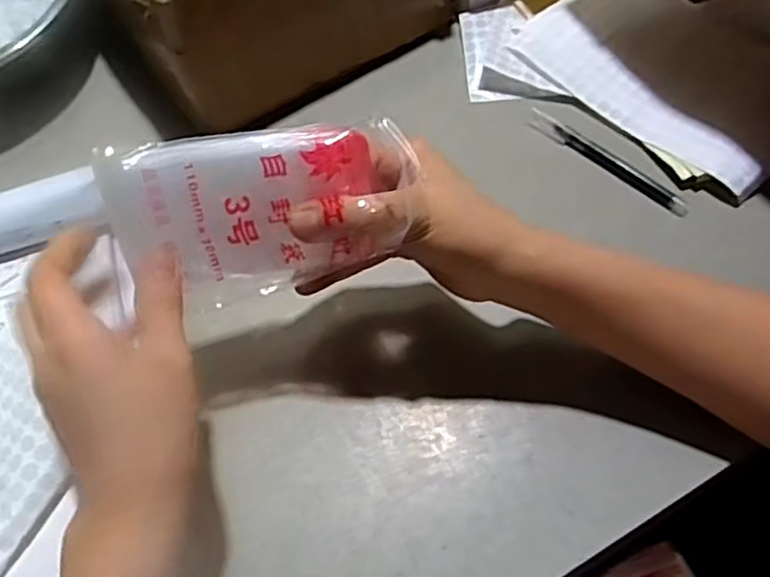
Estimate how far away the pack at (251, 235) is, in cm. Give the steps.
Opposite edges: (105, 212), (419, 169)
Real size ~ 16.8 cm
Size in pixels = sqrt((419 - 105)**2 + (212 - 169)**2) = 317 px
Focal length ~ 680 px
Distance = focal length * real size / size in pixels = 680 * 16.8 / 317 = 36.0 cm
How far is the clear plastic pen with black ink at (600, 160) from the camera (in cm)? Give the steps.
Opposite edges: (533, 116), (687, 210)
Real size ~ 13.6 cm
Size in pixels = sqrt((687 - 533)**2 + (210 - 116)**2) = 180 px
Distance = focal length * real size / size in pixels = 680 * 13.6 / 180 = 51.4 cm
